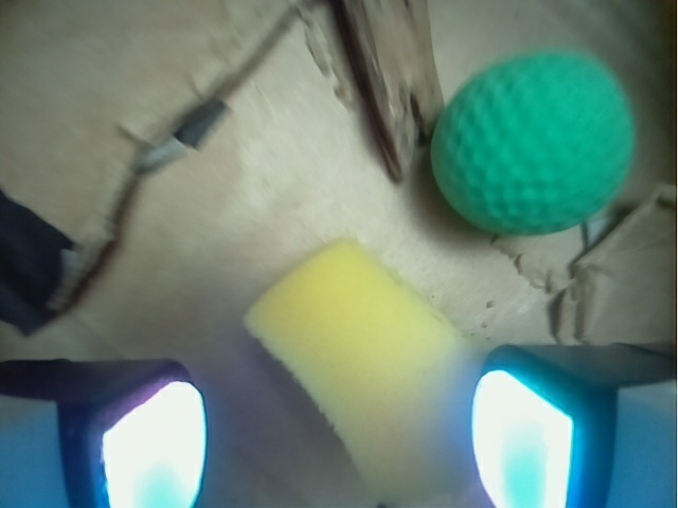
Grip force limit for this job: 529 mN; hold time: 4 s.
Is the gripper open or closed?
It is open.
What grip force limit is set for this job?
The grip force limit is 529 mN.
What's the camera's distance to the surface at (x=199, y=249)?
88 mm.
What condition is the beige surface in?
It is worn and torn in places.
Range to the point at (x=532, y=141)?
61 mm.
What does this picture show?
A gripper's two brightly lit fingers are seen over a worn, torn beige surface with a yellow sponge-like block and a dimpled green ball on it.
